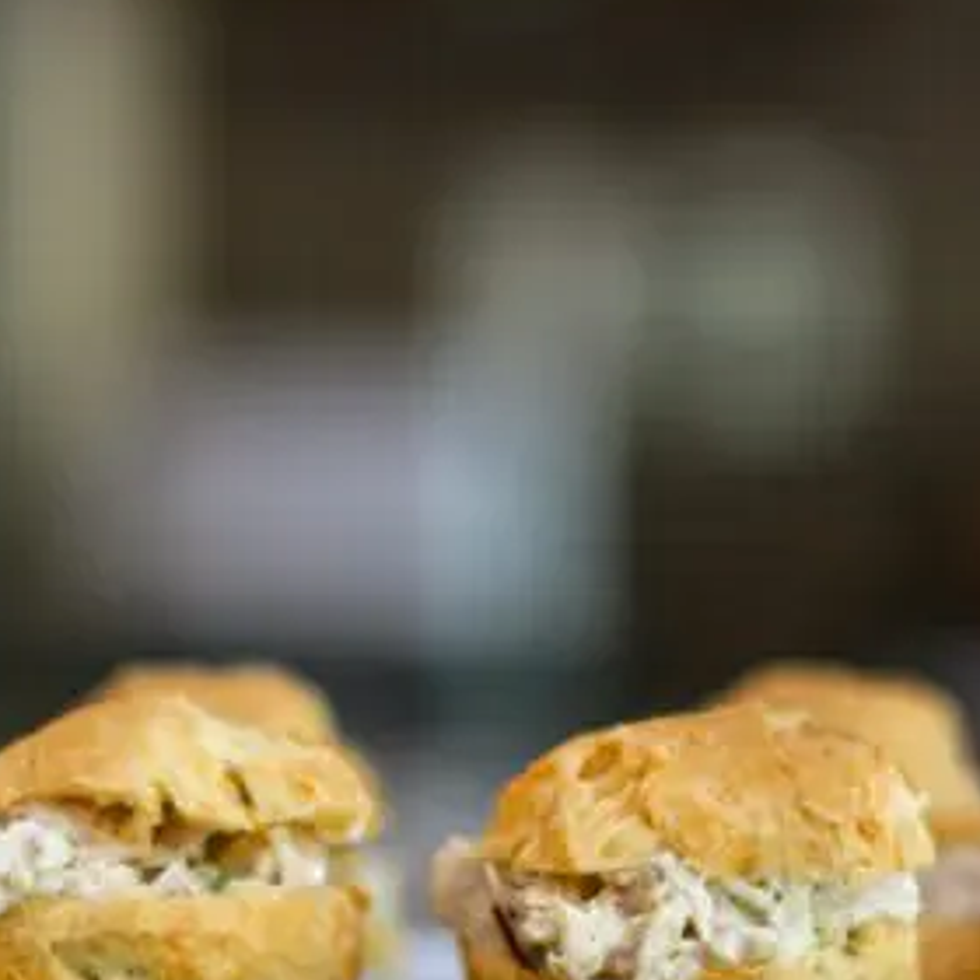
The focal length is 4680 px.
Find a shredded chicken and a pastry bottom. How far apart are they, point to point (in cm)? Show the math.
Shredded chicken: pixel (659, 922), depth ≈ 53.7 cm
Pastry bottom: pixel (134, 971), depth ≈ 55.1 cm
Gap in the image plane ≈ 6.2 cm
Depth gap = 55.1 − 53.7 = 1.4 cm
Straight-line distance = √(gap in the image plane² + depth gap²) = √(6.2² + 1.4²) = 6.4 cm
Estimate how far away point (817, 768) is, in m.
0.548
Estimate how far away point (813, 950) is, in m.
0.546
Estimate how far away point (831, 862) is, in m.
0.546
